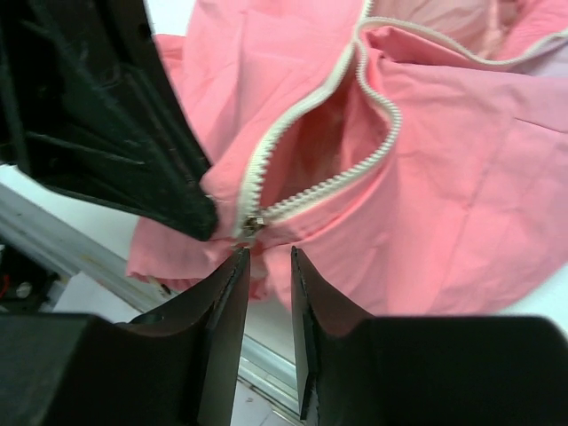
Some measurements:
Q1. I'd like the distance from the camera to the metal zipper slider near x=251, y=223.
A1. 14.6 cm

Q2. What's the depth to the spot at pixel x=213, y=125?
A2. 32.8 cm

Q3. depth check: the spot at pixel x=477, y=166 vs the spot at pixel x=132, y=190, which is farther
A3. The spot at pixel x=477, y=166

